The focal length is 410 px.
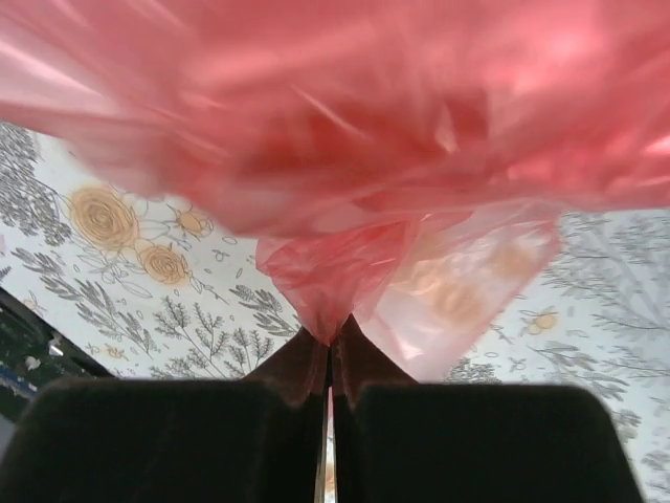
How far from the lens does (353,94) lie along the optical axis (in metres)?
0.184

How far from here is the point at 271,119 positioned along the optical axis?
0.635 ft

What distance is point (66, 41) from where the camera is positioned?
185 millimetres

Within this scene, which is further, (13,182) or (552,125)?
(13,182)

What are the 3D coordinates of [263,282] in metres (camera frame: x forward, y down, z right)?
(0.242, 0.015, -0.042)

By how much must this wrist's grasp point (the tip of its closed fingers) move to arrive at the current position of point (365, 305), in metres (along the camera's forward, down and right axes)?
(0.090, 0.009, 0.019)

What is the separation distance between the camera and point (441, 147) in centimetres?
19.0

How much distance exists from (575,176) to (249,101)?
0.505 ft

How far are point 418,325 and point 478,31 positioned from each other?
0.154m

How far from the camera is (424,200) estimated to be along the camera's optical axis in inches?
7.88

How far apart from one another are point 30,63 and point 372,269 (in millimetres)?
193

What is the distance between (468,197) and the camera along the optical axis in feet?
0.648

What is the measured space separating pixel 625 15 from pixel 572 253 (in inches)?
4.11

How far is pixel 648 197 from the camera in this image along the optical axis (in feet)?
0.615

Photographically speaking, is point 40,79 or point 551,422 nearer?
point 551,422

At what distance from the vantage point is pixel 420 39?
17.0 centimetres

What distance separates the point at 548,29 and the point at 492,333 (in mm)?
156

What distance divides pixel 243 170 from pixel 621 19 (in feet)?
0.562

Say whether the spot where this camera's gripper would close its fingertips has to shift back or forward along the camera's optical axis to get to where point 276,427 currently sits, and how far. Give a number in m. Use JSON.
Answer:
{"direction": "back", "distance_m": 0.109}

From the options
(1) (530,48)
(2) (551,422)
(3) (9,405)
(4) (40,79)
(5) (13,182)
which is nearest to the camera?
(2) (551,422)

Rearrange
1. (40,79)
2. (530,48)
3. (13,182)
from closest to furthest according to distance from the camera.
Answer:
(530,48)
(40,79)
(13,182)

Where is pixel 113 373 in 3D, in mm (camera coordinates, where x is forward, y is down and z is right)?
(306, 88, -166)

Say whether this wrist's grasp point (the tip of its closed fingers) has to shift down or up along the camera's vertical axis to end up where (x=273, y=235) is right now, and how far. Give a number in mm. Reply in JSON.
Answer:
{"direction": "up", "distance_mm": 30}

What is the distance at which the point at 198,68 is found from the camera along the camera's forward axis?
18.6 cm

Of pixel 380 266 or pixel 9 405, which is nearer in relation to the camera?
pixel 380 266

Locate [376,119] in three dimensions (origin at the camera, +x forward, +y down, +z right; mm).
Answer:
(188, -62, 19)

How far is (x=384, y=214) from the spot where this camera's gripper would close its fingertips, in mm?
73
